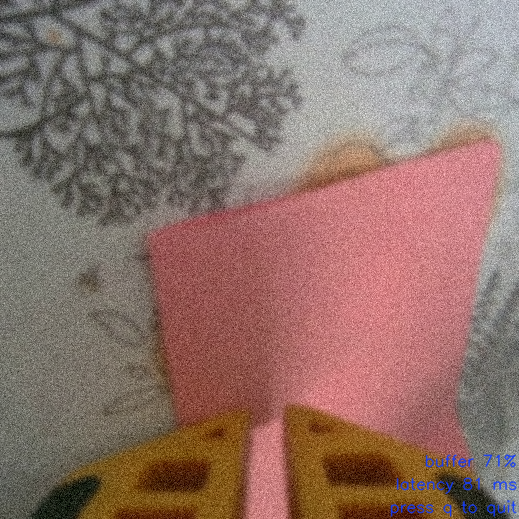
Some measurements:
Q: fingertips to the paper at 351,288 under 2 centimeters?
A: Nope.
